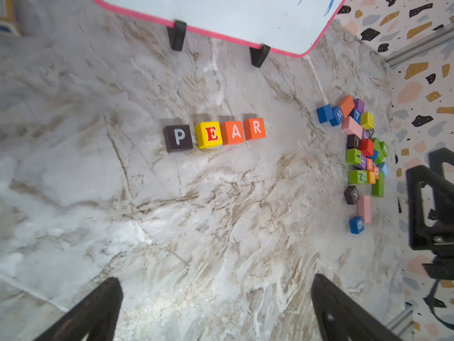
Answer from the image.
the block at pixel (178,141) fingertip range ... 168 mm
the pink-framed whiteboard at pixel (288,25) lateral offset from jaws ... 107 mm right
the pink-framed whiteboard at pixel (288,25) along-axis offset from the gripper tips ... 287 mm
